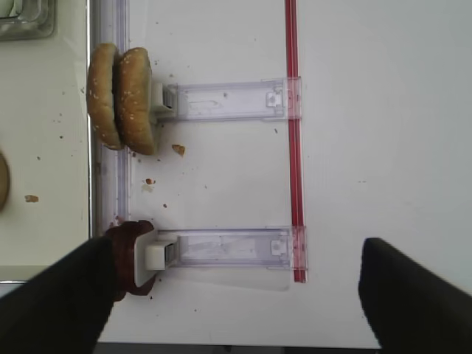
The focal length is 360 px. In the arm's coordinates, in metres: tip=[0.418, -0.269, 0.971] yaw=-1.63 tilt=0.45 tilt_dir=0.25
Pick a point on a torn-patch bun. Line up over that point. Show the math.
Torn-patch bun: pixel (105, 57)
Spot straight below the gripper: (269, 212)
Gap right in the picture ≈ -0.113 m
Gap up in the picture ≈ 0.117 m
Picture right, in the arm's axes = (cos(yaw), sin(yaw)) = (cos(-1.63), sin(-1.63)) = (-0.059, -0.998)
Picture up, in the arm's axes = (-sin(yaw), cos(yaw)) = (0.998, -0.059)
Move = gap right × picture right + gap up × picture up = -0.113 × (-0.059, -0.998) + 0.117 × (0.998, -0.059) = (0.123, 0.106) m
Target = tip + move = (0.418, -0.269) + (0.123, 0.106) = (0.541, -0.163) m
Length of the move = √(0.123² + 0.106²) = 0.162 m
Lined up before the move (within 0.02 m)? 0.162 ≥ 0.02, so no
